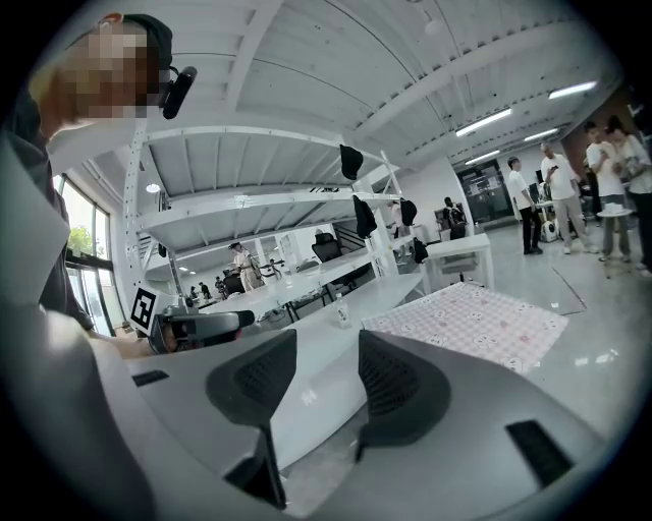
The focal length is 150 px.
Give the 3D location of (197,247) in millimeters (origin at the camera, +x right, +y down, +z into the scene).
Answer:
(-877, -67, 855)

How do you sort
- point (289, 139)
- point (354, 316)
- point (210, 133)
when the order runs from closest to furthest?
point (210, 133), point (289, 139), point (354, 316)

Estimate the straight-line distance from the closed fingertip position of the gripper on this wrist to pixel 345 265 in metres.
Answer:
0.729

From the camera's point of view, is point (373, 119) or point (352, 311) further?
point (373, 119)

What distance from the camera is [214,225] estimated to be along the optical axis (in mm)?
683

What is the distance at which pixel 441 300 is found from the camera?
0.759 m

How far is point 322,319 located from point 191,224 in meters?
1.020

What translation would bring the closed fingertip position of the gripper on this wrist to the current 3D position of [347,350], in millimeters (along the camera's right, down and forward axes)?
(116, 436, 626)

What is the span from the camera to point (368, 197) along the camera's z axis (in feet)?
3.460

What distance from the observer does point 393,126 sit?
213.7 centimetres

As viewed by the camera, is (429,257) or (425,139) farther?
(425,139)

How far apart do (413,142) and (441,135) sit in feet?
2.432

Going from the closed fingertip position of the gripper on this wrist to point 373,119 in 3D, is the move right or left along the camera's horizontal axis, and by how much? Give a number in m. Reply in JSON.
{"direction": "right", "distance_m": 0.714}

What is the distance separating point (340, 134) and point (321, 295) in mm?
2195

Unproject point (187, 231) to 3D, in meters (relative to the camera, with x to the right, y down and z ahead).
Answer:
(-0.681, -0.129, 0.595)

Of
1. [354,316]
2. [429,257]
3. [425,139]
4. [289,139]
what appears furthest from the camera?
[425,139]

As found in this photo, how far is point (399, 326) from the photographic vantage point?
0.707 meters

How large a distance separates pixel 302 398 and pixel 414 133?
4.122m

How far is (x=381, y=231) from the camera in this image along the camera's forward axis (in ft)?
6.086

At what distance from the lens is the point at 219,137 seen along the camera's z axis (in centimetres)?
55.1

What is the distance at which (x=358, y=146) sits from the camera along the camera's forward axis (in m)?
2.419

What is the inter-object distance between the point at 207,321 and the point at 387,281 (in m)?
1.715

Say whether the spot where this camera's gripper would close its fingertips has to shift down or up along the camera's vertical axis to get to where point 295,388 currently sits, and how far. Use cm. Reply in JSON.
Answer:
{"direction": "down", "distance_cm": 52.3}

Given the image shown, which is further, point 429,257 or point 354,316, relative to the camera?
point 429,257

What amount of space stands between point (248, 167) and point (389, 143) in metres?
3.143

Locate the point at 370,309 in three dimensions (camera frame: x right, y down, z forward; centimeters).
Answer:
(31.3, 37.9, 106.0)

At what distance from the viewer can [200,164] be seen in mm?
663
